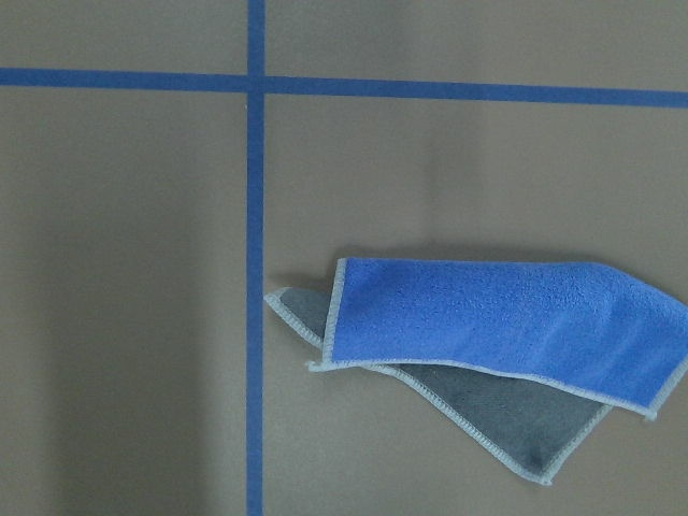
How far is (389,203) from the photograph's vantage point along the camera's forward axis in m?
0.309

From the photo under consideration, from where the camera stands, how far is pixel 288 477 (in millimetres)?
318

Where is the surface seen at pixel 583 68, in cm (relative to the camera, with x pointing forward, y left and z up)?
(31.1, -14.9, 11.8)

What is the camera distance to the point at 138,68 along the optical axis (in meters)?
0.290

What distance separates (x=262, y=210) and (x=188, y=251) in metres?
0.051

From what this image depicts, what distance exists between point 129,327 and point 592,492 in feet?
1.065

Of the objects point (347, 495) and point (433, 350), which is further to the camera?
point (347, 495)

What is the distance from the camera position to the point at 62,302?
0.298m

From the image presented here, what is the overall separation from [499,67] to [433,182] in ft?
0.267

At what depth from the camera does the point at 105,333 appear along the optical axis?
0.301 m

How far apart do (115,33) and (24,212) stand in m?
0.117

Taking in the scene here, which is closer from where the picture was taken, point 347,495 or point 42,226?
point 42,226

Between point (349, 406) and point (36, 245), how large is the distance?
0.214m

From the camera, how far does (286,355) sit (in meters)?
0.311

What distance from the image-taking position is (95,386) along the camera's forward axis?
30.3cm

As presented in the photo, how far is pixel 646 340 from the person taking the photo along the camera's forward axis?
1.038 feet

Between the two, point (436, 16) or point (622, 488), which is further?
point (622, 488)

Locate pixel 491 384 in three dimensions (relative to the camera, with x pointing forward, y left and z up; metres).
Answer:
(0.322, -0.095, -0.083)

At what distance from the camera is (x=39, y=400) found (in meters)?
0.301

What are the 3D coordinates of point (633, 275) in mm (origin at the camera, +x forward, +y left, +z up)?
(327, -190, -13)

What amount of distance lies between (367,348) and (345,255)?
0.060 metres
